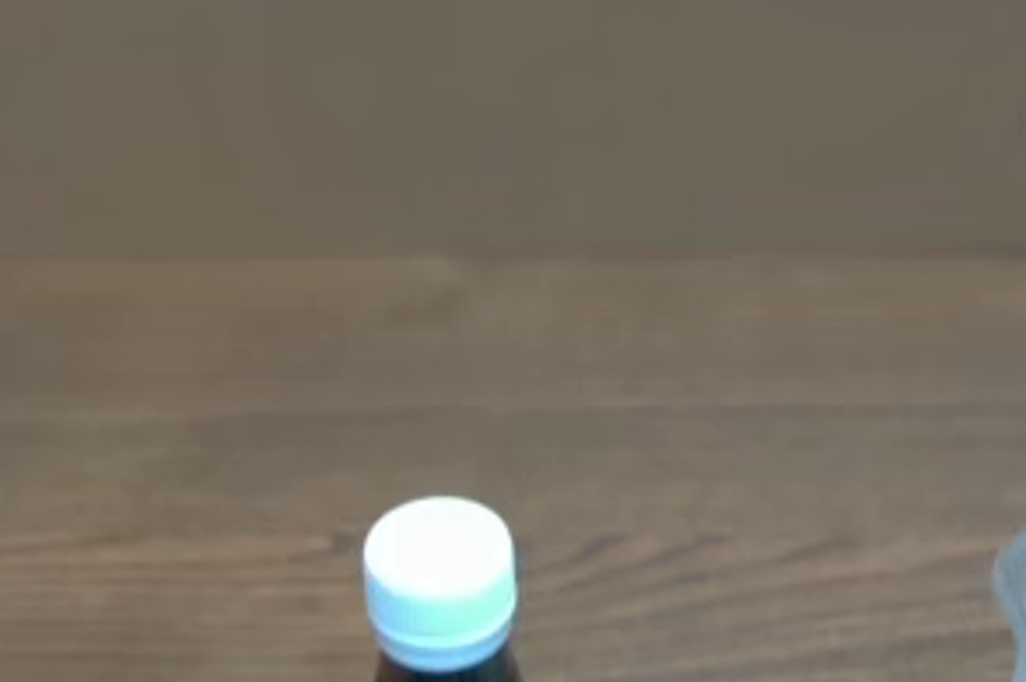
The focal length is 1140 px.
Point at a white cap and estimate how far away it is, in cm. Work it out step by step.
Pixel: (442, 550)
Edges: (365, 584), (513, 584)
Span in the image = 513 - 365 = 148 px
Real span ~ 2.8 cm
Depth = focal length * real span / span in the image = 1140 * 2.8 / 148 = 21.6 cm
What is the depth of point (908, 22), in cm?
55.4
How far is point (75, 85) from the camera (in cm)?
58.3
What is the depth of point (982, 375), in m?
0.50
